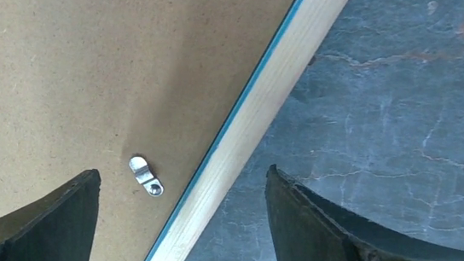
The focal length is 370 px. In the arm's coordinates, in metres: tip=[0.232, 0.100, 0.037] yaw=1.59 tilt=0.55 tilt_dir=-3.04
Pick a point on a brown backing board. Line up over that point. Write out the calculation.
Brown backing board: at (45, 52)
Where the gripper would land: (184, 154)
Error right in the image: about -0.059 m
Error up in the image: about 0.047 m
Image right, in the arm's axes = (cos(yaw), sin(yaw)) = (cos(1.59), sin(1.59)) = (-0.019, 1.000)
Image up, in the arm's axes = (-sin(yaw), cos(yaw)) = (-1.000, -0.019)
Move = error right * image right + error up * image up = -0.059 * (-0.019, 1.000) + 0.047 * (-1.000, -0.019) = (-0.046, -0.060) m
Goal = tip + move = (0.232, 0.100) + (-0.046, -0.060) = (0.186, 0.040) m
Distance to move = sqrt((-0.046)^2 + (-0.060)^2) = 0.076 m
Lined up already (within 0.02 m)? 0.076 >= 0.02, so no
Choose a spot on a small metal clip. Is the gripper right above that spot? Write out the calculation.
Small metal clip: at (146, 176)
Where the gripper would land: (184, 154)
Error right in the image: about -0.018 m
Error up in the image: about -0.012 m
Image right, in the arm's axes = (cos(yaw), sin(yaw)) = (cos(1.59), sin(1.59)) = (-0.019, 1.000)
Image up, in the arm's axes = (-sin(yaw), cos(yaw)) = (-1.000, -0.019)
Move = error right * image right + error up * image up = -0.018 * (-0.019, 1.000) + (-0.012) * (-1.000, -0.019) = (0.012, -0.018) m
Goal = tip + move = (0.232, 0.100) + (0.012, -0.018) = (0.244, 0.082) m
Distance to move = sqrt(0.012^2 + (-0.018)^2) = 0.022 m
Lined up (within 0.02 m)? 0.022 >= 0.02, so no
